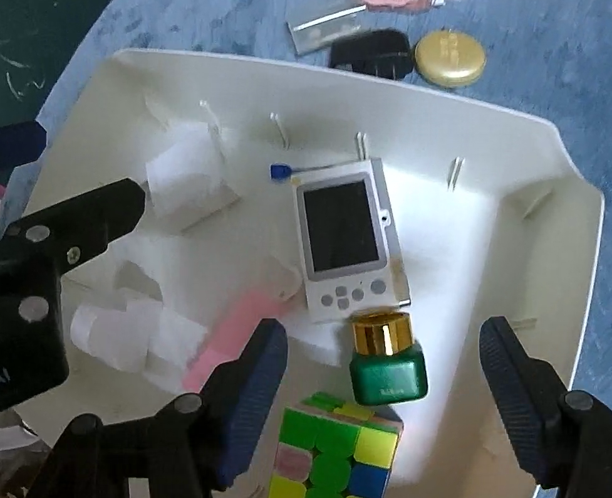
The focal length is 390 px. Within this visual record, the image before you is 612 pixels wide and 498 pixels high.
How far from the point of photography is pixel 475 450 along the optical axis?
18.8 centimetres

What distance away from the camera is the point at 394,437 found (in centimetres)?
15.6

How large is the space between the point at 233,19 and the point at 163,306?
26.0 cm

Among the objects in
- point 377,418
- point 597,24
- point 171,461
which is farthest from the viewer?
point 597,24

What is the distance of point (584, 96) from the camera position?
0.22 m

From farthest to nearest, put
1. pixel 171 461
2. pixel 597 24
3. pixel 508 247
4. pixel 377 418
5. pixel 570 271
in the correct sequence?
pixel 597 24, pixel 508 247, pixel 377 418, pixel 570 271, pixel 171 461

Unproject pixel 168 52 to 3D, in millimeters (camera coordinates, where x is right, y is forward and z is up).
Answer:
(-90, 205, 115)

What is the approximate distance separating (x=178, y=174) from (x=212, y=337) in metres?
0.11

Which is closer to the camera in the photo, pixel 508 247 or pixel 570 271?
pixel 570 271

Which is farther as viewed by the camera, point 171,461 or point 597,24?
point 597,24

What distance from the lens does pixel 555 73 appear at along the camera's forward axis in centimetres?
23.2

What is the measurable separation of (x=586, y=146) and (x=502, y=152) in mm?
105

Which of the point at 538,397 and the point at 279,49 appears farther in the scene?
the point at 279,49

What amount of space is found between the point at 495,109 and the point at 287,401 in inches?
7.73

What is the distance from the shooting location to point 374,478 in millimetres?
153

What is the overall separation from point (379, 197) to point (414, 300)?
0.211ft

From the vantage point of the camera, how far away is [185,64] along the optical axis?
21.2cm

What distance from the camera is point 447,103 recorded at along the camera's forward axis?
160 millimetres

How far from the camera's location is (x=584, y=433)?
5.6 centimetres

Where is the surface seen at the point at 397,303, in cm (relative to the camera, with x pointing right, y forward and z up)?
(4.8, 19.9, -2.9)

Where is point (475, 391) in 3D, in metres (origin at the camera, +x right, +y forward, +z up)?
(0.095, 0.199, -0.085)

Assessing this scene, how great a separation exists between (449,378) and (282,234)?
136 millimetres

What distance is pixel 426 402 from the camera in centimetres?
20.5
